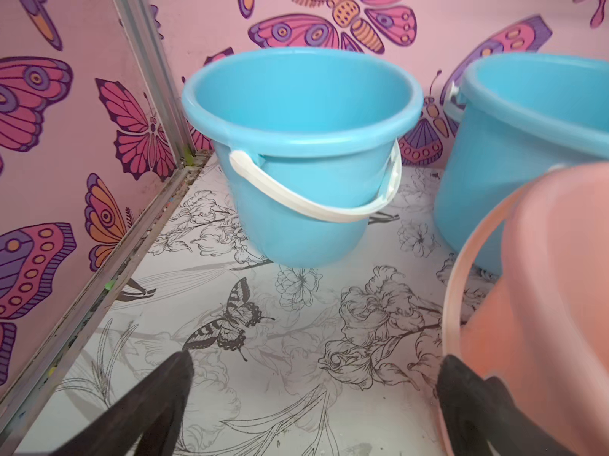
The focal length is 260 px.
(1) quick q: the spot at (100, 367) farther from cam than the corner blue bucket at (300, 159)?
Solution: yes
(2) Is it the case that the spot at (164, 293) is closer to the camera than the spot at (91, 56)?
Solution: yes
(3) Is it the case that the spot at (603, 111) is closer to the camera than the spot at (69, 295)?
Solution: yes
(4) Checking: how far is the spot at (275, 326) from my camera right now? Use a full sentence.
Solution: The distance between the lens and the spot at (275, 326) is 27.5 centimeters.
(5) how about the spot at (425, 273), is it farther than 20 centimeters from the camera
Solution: yes
